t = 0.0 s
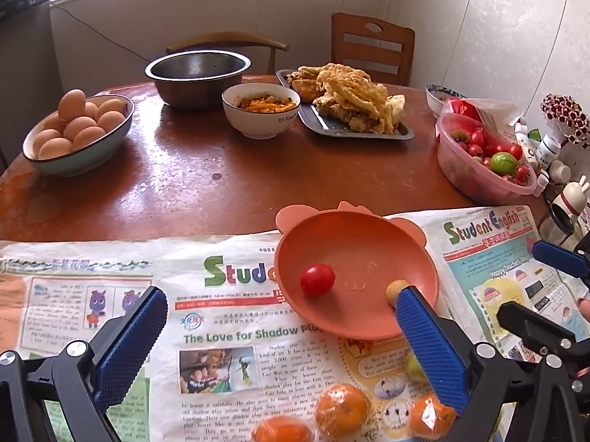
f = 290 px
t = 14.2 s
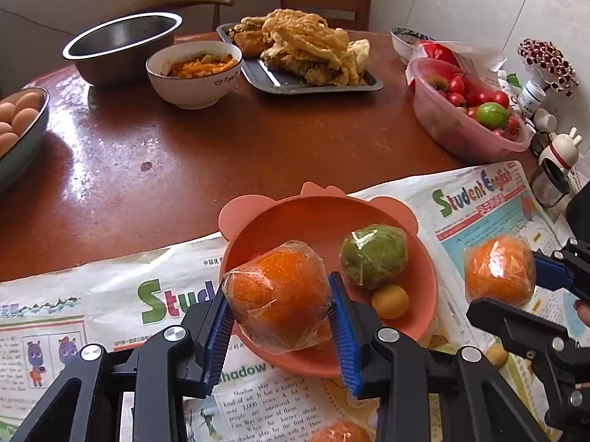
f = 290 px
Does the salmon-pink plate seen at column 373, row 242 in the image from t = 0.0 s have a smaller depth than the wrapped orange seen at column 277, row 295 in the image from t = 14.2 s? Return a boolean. False
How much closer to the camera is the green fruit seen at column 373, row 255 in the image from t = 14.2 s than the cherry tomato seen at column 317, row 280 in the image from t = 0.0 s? 4.7 cm
